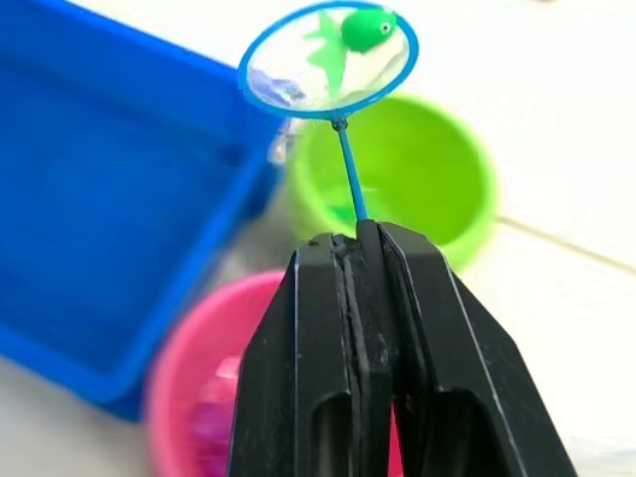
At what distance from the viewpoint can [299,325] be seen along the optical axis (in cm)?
6.3

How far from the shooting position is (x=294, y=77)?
18.9 cm

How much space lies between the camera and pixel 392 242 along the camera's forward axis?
0.08 meters

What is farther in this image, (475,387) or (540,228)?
(540,228)

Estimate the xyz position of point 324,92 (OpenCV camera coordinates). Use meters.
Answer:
(0.003, -0.058, 0.186)

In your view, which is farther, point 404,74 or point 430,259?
point 404,74

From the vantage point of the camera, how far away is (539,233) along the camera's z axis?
351 mm

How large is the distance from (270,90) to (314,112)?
0.067 ft

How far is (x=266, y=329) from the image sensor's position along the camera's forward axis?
2.66 inches

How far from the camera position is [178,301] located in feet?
0.72

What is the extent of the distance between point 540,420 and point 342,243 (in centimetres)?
4.2

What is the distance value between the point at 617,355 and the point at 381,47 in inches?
10.39

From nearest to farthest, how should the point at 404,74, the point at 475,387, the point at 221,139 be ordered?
the point at 475,387 < the point at 404,74 < the point at 221,139

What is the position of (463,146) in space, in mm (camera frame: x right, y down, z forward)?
(86, -55, 277)

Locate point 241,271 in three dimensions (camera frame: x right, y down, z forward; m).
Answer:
(-0.046, 0.020, 0.286)

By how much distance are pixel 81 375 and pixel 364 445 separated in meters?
0.17

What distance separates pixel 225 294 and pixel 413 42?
138mm

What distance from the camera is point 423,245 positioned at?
0.254ft

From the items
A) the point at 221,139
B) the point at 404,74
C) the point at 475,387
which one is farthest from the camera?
the point at 221,139

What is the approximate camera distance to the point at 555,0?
1.700 feet

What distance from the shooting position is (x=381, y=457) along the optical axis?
6.5cm

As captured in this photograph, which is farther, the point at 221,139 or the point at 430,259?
the point at 221,139

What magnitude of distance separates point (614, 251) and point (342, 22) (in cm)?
29.1
